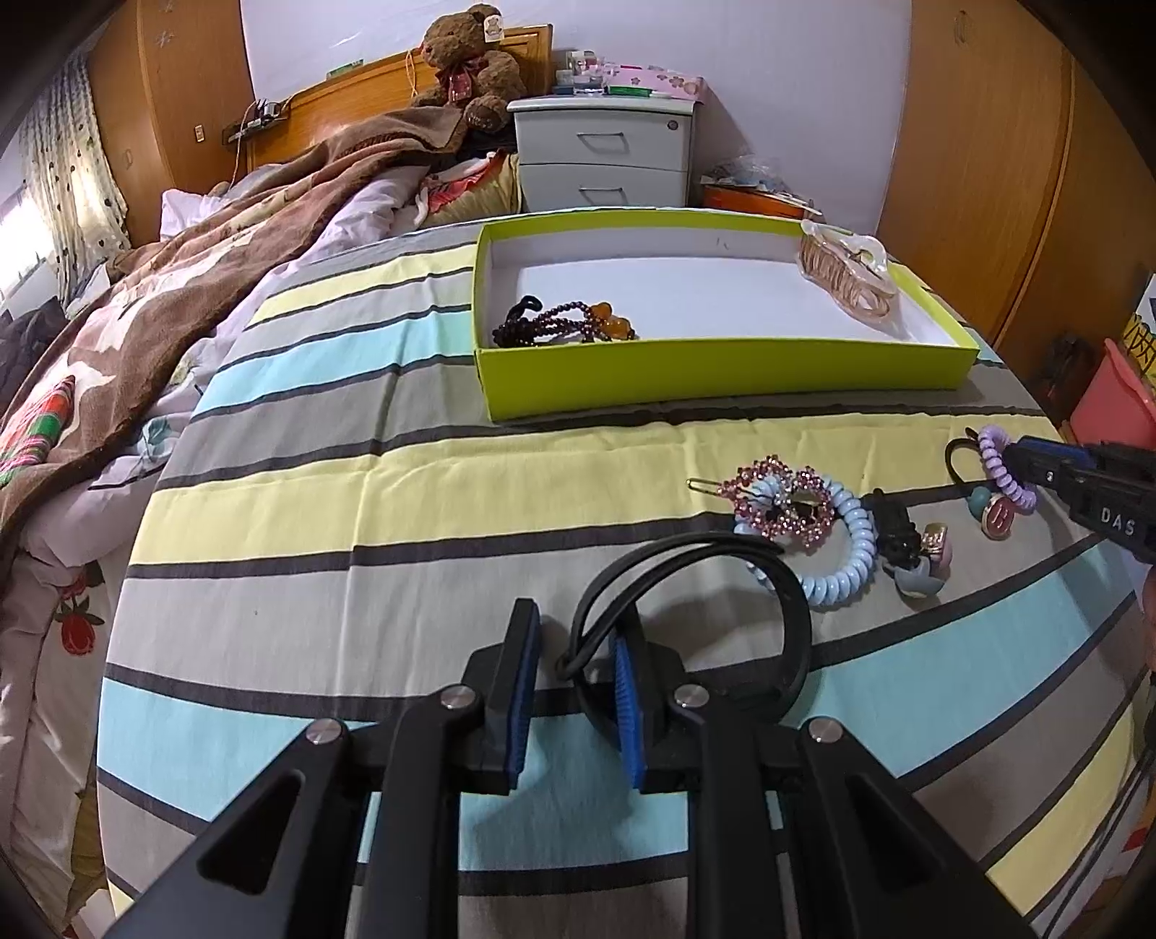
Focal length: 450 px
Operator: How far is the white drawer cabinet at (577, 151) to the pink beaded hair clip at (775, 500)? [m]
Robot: About 0.986 m.
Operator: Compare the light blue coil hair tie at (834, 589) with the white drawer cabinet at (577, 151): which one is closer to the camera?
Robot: The light blue coil hair tie.
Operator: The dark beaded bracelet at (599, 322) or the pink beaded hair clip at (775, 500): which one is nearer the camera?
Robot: The pink beaded hair clip.
